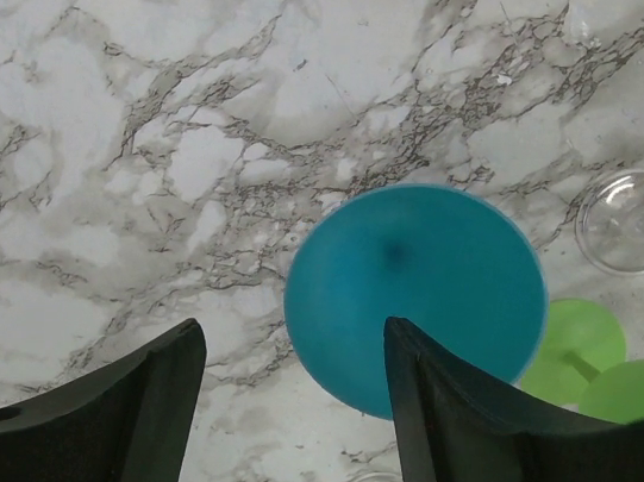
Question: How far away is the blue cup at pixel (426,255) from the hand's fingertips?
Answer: 10.3 cm

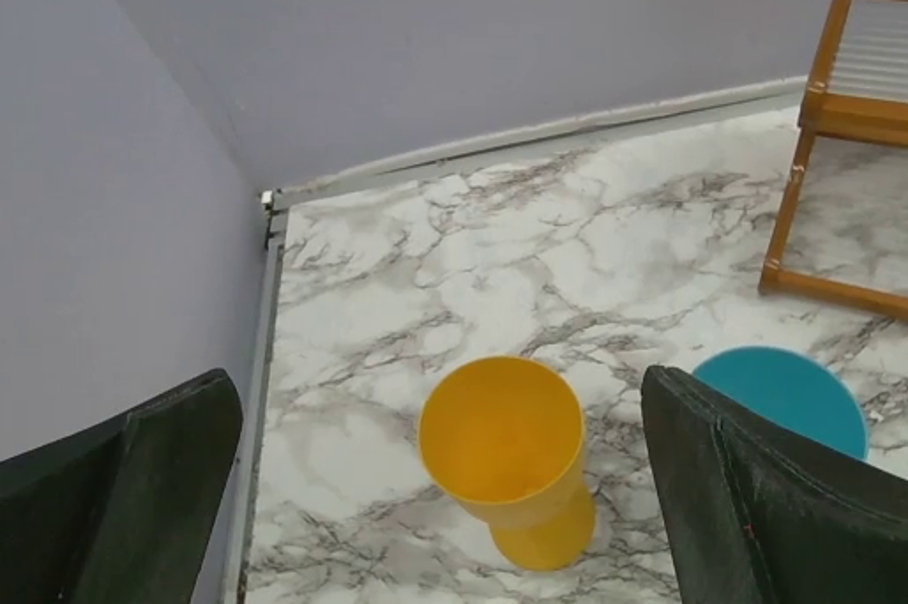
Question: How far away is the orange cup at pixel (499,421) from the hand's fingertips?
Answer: 26.3 cm

